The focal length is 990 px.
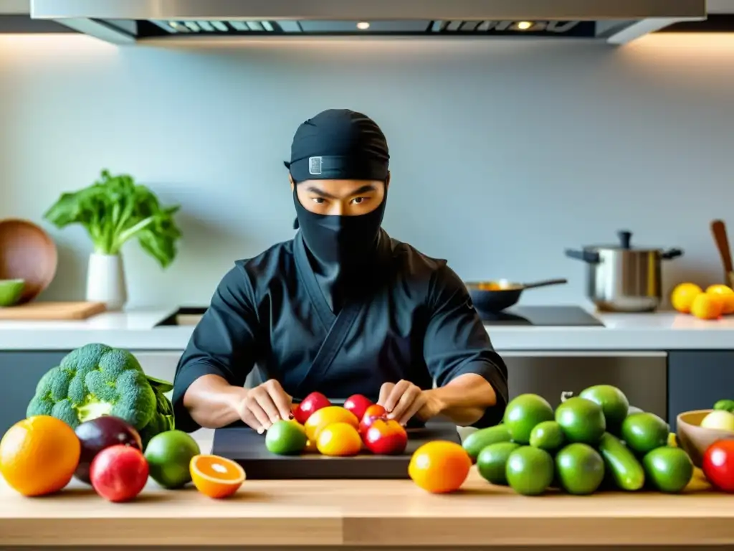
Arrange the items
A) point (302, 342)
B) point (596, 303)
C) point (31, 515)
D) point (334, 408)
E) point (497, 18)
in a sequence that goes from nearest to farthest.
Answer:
1. point (31, 515)
2. point (334, 408)
3. point (302, 342)
4. point (497, 18)
5. point (596, 303)

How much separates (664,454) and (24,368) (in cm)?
211

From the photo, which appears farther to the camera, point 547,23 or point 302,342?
point 547,23

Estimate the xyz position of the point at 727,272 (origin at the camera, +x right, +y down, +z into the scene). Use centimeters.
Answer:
(125, -1, 344)

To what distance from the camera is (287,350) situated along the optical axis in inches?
87.1

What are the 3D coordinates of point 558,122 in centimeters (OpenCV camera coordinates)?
(68, -54, 351)

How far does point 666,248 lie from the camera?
3.52 m

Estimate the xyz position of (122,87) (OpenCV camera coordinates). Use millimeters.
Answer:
(-862, -660, 3494)

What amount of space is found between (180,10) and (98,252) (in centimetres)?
104

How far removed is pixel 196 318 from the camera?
329cm

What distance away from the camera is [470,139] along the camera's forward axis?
11.5 ft

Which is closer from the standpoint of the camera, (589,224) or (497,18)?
(497,18)

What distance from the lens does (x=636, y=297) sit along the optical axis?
3.25 m

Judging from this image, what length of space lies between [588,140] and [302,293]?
167 cm

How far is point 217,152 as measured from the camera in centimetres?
351

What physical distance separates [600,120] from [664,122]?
224mm

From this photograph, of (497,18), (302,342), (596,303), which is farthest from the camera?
(596,303)

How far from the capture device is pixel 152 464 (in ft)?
4.88

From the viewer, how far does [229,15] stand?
2.68 metres

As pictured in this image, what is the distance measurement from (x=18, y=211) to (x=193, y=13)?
4.16ft

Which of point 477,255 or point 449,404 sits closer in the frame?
point 449,404

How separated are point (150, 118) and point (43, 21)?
478 millimetres

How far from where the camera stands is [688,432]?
160cm
